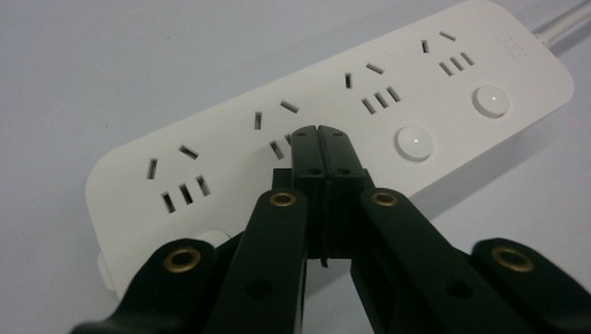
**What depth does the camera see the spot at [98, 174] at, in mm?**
Maybe 106 mm.

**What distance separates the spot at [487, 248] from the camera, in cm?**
6.3 cm, roughly.

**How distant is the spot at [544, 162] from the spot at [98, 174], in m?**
Roughly 0.205 m.

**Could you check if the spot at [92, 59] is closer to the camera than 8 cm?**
no

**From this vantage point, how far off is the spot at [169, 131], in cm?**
Approximately 11.4 cm.

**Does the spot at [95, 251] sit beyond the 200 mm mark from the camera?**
no

